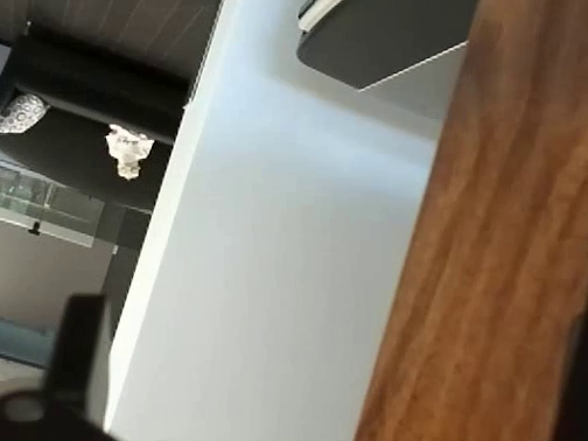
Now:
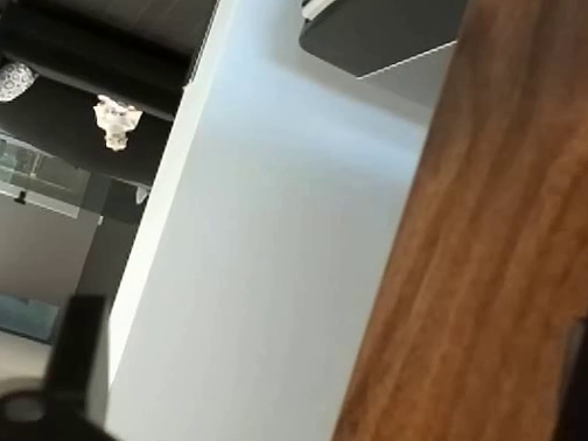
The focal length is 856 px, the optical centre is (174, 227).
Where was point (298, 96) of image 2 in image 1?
[299, 111]
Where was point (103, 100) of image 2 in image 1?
[114, 130]
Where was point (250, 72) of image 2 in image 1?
[249, 89]
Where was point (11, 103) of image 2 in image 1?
[23, 134]
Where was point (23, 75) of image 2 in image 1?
[35, 106]
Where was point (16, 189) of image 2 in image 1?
[31, 220]
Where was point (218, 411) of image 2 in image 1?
[225, 436]
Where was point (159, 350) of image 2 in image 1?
[162, 374]
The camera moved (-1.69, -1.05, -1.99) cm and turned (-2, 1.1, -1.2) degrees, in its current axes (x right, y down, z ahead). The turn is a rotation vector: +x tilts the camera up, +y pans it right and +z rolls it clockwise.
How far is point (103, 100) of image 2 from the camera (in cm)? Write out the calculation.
Match in image 1: (114, 130)
Lens distortion: small
With the camera's turn undone = (114, 130) rotated by (2, -1.1, 1.2) degrees = (100, 98)
Disparity in x = 100 - 103 = -3 px, too small to triangulate
Depth by eye ≈ 553.4 cm
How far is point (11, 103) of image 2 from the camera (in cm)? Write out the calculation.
Match in image 1: (23, 134)
Lens distortion: small
With the camera's turn undone = (23, 134) rotated by (2, -1.1, 1.2) degrees = (8, 100)
Disparity in x = 8 - 11 = -3 px, too small to triangulate
Depth by eye ≈ 572.2 cm
